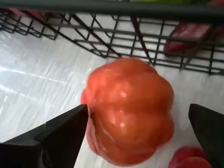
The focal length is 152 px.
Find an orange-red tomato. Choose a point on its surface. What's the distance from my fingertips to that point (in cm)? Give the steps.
Where the fingertips would meet: at (138, 111), depth ≈ 11.0 cm
Orange-red tomato: at (130, 109), depth ≈ 8.6 cm
Forward = object depth − fingertip depth = 8.6 − 11.0 = -2.4 cm
Right of the fingertips ≈ -0.7 cm
Down from the fingertips ≈ -0.5 cm
Total distance = √(forward² + right² + down²) = √((-2.4)² + (-0.7)² + (-0.5)²) = 2.5 cm
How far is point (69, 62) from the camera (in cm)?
19.5
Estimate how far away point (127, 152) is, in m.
0.093
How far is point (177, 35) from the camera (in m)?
0.147
